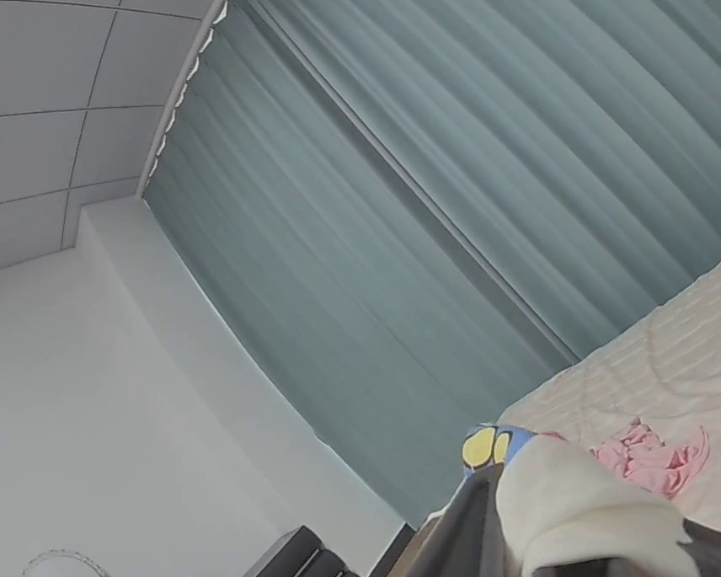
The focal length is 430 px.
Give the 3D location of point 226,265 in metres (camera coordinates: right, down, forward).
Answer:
(-0.823, -0.129, 2.747)

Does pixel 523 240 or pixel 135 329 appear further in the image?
pixel 135 329

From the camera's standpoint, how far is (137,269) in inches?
110.37

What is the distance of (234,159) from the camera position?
243.8 centimetres

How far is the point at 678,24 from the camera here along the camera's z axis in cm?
102.4

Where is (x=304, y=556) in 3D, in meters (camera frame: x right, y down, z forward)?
(-0.377, 1.448, 2.280)

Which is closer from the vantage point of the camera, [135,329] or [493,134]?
[493,134]

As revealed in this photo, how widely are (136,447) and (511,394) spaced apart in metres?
2.173

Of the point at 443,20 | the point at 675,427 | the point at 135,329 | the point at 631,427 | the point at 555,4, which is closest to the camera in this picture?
the point at 675,427

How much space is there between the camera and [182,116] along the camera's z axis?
8.638 ft

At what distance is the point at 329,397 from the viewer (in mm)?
2590

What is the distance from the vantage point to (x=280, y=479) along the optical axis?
8.196 feet

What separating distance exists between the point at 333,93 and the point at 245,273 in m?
1.218

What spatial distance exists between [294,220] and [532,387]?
143.4cm

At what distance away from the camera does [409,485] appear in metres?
2.512

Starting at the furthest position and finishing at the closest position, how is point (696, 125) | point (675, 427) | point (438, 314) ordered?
point (438, 314), point (696, 125), point (675, 427)

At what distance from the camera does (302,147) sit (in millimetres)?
2122

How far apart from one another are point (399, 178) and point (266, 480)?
1.802 metres

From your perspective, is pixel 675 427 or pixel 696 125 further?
pixel 696 125

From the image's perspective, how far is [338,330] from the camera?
7.787ft

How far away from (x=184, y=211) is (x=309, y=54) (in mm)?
1421

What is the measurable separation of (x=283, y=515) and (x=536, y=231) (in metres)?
2.142

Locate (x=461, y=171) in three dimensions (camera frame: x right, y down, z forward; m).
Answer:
(0.393, -0.469, 1.675)
